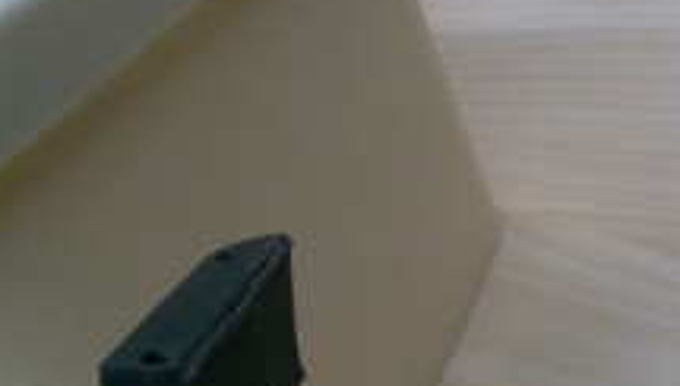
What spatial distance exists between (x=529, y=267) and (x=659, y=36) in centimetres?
12.1

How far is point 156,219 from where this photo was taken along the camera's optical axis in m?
0.128

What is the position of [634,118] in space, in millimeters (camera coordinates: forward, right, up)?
(243, 109, 28)

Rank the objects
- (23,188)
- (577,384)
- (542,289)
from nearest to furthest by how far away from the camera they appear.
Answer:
(23,188)
(577,384)
(542,289)

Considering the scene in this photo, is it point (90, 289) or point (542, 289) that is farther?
point (542, 289)

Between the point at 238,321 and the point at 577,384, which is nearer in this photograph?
the point at 238,321

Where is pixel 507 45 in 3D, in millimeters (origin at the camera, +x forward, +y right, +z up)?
(310, 77, 67)

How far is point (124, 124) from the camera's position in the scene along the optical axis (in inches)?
4.85

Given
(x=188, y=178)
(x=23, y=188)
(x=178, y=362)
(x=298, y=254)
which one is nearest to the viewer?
(x=178, y=362)

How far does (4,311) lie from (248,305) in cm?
5.4

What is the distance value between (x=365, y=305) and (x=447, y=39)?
19.7cm

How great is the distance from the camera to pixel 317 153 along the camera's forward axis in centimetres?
15.8

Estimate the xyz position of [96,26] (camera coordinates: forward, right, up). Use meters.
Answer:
(0.112, -0.036, 0.025)

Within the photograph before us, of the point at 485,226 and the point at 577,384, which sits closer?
the point at 577,384

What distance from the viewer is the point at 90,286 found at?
0.124m

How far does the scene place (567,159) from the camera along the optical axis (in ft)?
0.802

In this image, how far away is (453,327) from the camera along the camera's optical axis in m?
0.211

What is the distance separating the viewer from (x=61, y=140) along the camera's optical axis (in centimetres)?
11.6

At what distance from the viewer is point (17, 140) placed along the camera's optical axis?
10.7cm

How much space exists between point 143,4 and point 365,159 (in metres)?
0.069

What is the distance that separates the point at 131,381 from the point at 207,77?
0.076 meters

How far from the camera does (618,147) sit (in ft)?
0.777
